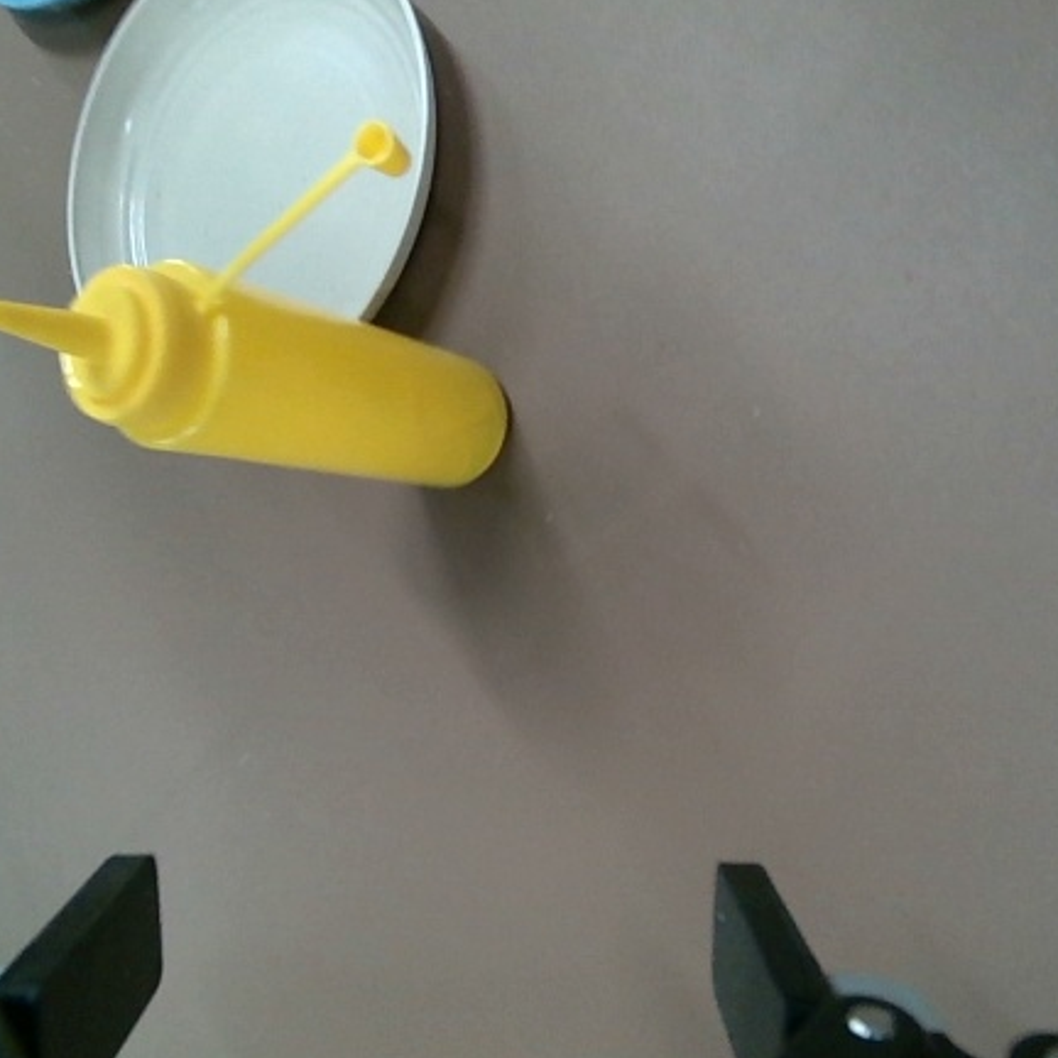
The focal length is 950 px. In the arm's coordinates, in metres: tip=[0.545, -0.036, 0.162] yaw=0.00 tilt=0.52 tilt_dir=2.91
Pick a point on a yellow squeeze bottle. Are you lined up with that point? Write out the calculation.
Yellow squeeze bottle: pixel (189, 361)
Spot straight below the gripper: (707, 724)
Gap right in the picture: about -0.080 m
Gap up in the picture: about 0.101 m
Picture right, in the arm's axes = (cos(yaw), sin(yaw)) = (cos(0.00), sin(0.00)) = (1.000, 0.000)
Picture up, in the arm's axes = (-sin(yaw), cos(yaw)) = (0.000, 1.000)
Move = gap right * picture right + gap up * picture up = -0.080 * (1.000, 0.000) + 0.101 * (0.000, 1.000) = (-0.080, 0.101) m
Target = tip + move = (0.545, -0.036) + (-0.080, 0.101) = (0.465, 0.065) m
Distance to move = sqrt((-0.080)^2 + 0.101^2) = 0.129 m
Lined up (within 0.02 m)? 0.129 >= 0.02, so no
